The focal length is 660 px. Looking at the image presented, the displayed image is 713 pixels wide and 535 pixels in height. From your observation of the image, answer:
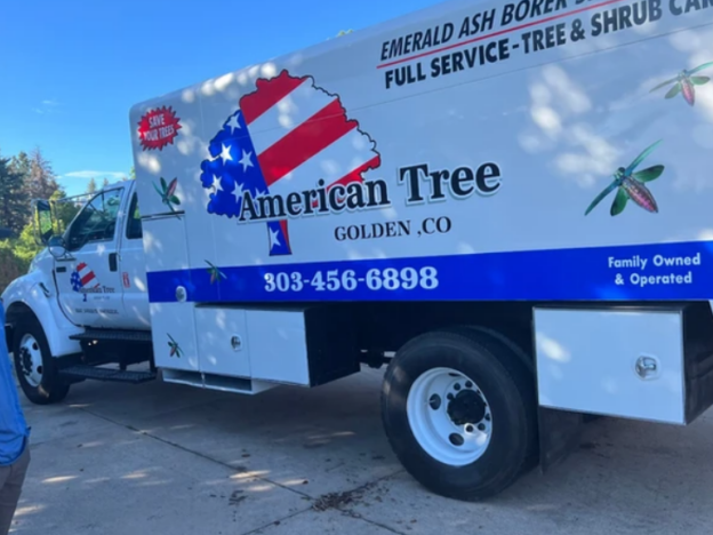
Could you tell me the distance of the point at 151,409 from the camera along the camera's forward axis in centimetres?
755

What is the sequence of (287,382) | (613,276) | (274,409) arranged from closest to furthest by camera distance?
(613,276), (287,382), (274,409)

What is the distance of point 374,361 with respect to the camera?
5789 mm

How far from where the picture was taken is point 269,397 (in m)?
7.82

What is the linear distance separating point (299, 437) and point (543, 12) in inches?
161

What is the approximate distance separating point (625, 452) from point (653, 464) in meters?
0.29

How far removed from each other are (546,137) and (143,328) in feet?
16.0

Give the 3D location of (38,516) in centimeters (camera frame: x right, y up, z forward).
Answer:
(-221, -173, 461)

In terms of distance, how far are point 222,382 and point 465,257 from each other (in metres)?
2.81

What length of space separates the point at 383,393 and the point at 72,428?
3948mm

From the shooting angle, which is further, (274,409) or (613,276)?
(274,409)

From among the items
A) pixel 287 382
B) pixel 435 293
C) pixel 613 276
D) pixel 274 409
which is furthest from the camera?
pixel 274 409

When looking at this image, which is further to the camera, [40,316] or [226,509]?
[40,316]

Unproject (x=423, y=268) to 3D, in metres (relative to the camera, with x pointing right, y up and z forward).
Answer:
(0.45, 0.00, 4.44)

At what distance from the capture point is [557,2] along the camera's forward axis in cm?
376

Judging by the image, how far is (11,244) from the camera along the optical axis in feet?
103

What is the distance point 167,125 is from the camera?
6.05 meters

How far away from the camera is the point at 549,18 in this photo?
3797 mm

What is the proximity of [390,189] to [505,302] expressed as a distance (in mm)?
1101

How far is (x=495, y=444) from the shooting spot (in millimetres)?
4130

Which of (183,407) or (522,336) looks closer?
(522,336)

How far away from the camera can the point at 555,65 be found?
12.4ft

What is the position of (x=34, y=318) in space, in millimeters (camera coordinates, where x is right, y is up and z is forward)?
(-3781, -600, 7865)
